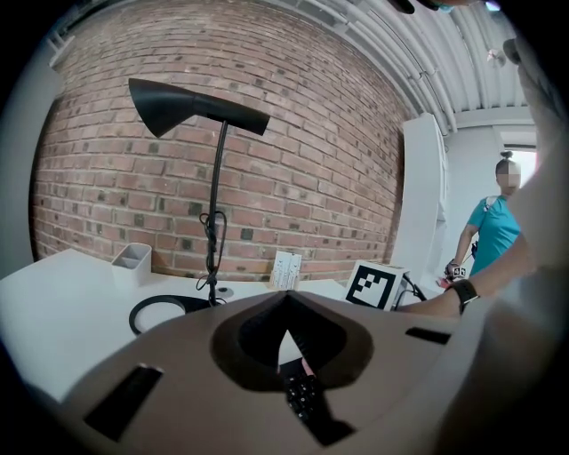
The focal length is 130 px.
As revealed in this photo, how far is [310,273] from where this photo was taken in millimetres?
592

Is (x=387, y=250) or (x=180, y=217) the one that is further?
(x=387, y=250)

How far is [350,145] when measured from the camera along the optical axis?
1.875 feet

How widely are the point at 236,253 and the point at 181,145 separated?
0.404 metres

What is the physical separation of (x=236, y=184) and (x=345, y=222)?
518mm

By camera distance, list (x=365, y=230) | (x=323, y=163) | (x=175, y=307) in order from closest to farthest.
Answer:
(x=175, y=307) → (x=323, y=163) → (x=365, y=230)

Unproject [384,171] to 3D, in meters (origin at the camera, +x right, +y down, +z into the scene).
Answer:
(0.642, -0.362, 0.712)

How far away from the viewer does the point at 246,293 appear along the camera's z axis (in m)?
0.386

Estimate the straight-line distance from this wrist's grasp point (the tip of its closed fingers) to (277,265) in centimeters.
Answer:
36.0

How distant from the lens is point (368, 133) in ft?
2.016

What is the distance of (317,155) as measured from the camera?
0.510 meters

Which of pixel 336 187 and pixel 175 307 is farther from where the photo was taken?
pixel 336 187

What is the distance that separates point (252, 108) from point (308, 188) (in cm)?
35.9

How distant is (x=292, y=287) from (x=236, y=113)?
0.506 m

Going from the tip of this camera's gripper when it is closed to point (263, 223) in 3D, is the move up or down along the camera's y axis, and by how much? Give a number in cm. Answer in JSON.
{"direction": "up", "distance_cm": 6.6}

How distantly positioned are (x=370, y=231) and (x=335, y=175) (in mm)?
420

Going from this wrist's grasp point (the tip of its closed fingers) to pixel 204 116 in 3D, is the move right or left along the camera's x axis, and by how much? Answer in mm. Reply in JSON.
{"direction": "left", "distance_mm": 162}

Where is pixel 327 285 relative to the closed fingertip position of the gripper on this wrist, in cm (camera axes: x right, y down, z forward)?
(17.4, 19.8, 42.2)

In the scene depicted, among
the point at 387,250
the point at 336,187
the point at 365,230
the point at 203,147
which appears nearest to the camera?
the point at 203,147

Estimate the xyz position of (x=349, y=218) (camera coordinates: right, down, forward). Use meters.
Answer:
(0.326, -0.045, 0.635)

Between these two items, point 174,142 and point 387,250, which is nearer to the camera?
point 174,142

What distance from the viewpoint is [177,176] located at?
0.335m

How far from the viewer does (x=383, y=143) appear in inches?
26.88

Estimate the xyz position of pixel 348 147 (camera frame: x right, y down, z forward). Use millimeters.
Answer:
(316, -396, 568)

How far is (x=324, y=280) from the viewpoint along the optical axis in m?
0.584

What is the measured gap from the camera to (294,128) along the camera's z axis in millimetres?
453

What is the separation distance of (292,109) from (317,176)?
29.5 centimetres
